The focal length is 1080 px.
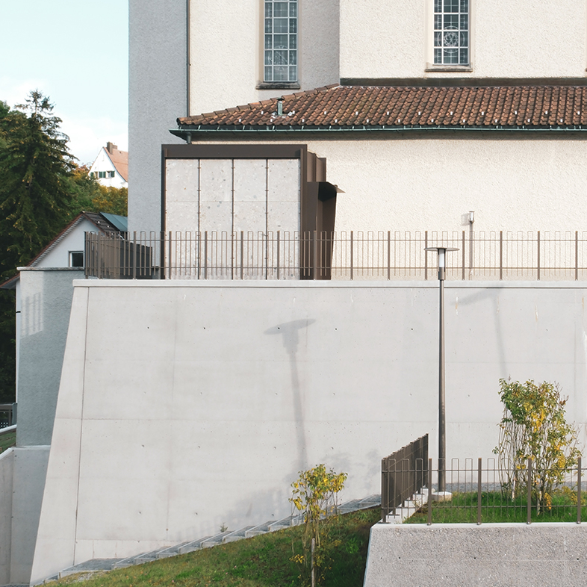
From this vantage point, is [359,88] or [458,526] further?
[359,88]

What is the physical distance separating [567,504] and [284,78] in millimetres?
15500

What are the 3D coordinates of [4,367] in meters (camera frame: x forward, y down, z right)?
(44.42, 2.93, -11.47)

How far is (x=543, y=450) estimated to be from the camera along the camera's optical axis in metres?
16.8

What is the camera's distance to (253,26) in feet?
92.1

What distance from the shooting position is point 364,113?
24149 mm

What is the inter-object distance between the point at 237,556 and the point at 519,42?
14332 mm

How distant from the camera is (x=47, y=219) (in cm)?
4897

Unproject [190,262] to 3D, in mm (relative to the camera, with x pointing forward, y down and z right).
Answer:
(21152, -600, -1971)

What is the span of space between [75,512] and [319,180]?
817 centimetres

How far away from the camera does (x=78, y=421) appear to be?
20.3m

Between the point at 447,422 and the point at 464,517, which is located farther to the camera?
the point at 447,422

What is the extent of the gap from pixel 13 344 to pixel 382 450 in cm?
2886

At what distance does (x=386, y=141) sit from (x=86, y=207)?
3919 cm

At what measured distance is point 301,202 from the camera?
2105 centimetres

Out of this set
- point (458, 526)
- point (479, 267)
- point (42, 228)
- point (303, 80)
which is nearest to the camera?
point (458, 526)

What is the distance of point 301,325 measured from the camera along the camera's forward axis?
19994mm

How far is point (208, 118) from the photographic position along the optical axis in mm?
24386

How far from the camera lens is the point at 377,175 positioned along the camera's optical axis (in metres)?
23.7

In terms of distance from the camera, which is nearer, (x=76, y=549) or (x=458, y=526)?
(x=458, y=526)

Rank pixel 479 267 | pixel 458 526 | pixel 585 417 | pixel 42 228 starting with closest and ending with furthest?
1. pixel 458 526
2. pixel 585 417
3. pixel 479 267
4. pixel 42 228

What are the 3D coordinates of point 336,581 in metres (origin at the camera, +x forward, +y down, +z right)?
(16.94, 4.50, 0.67)

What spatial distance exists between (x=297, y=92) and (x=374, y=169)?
4.44 m
